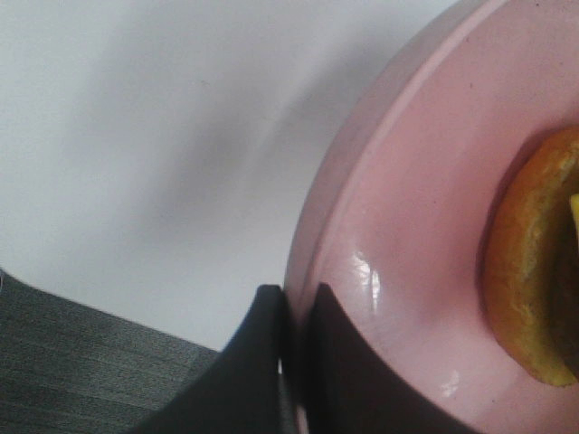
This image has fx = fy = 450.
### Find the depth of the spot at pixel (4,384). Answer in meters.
0.918

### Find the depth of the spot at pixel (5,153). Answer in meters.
0.185

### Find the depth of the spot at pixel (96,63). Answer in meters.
0.192

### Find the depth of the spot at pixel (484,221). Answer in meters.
0.141

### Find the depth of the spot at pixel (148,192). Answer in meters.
0.214

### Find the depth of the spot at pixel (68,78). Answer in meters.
0.189

